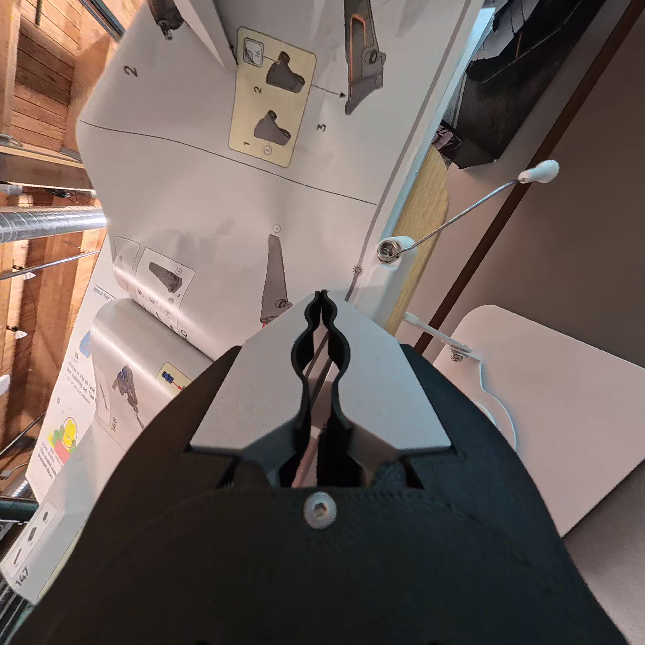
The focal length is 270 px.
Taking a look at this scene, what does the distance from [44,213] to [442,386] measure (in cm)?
354.7

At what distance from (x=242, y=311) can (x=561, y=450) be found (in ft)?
0.763

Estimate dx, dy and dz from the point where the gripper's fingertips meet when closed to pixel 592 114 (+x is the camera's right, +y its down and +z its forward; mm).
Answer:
(250, -177, 99)

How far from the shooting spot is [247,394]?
7.7 cm

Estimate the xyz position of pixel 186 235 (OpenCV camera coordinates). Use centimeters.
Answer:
(-8.8, -5.6, 17.5)

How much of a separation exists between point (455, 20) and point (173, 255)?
0.193 metres

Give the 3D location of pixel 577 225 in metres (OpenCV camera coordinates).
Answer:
(0.216, -0.082, 0.229)

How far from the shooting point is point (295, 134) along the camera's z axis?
144 millimetres

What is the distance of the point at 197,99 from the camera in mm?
146

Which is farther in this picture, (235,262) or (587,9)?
(587,9)

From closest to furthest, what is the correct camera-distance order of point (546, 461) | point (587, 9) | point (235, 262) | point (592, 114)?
point (235, 262), point (546, 461), point (592, 114), point (587, 9)

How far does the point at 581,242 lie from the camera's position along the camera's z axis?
0.222 meters

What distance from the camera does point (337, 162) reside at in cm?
14.3

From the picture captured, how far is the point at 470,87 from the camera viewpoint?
0.979 feet

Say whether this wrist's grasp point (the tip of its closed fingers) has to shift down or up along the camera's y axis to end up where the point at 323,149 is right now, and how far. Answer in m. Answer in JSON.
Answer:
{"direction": "up", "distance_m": 0.076}

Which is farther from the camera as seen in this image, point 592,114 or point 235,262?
point 592,114

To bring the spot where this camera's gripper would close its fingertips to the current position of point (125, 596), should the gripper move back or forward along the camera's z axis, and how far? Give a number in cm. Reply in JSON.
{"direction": "back", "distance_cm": 11.2}

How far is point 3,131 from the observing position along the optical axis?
2.285 m

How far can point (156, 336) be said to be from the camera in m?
0.197

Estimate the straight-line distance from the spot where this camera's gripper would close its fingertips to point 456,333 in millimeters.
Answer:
212

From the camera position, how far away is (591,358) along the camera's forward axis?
187 mm

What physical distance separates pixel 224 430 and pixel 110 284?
278 mm

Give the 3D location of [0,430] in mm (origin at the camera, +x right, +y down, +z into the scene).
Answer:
(-4595, 1538, 3865)

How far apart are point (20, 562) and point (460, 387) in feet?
1.341

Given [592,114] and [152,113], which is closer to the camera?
[152,113]

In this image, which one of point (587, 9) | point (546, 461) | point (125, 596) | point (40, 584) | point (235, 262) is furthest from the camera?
point (587, 9)

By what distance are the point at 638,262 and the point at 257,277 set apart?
25.7 cm
